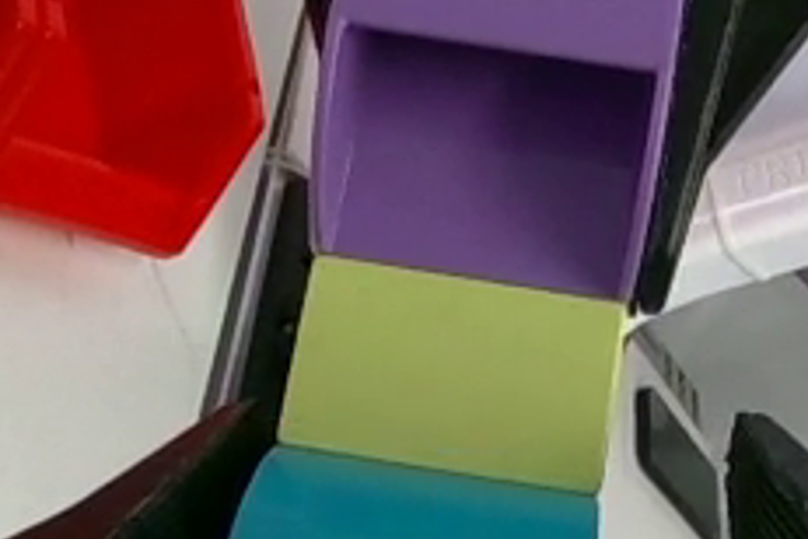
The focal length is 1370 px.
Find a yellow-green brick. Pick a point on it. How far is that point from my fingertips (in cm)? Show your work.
Where the fingertips would meet: pixel (489, 430), depth ≈ 14.9 cm
Yellow-green brick: pixel (428, 372), depth ≈ 12.9 cm
Forward = object depth - fingertip depth = 12.9 - 14.9 = -2.0 cm
Right of the fingertips ≈ -0.5 cm
Down from the fingertips ≈ -0.8 cm
Total distance = √(forward² + right² + down²) = √((-2.0)² + (-0.5)² + (-0.8)²) = 2.2 cm
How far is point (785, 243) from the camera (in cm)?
52.1
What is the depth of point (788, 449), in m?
0.133
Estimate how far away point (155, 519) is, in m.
0.111
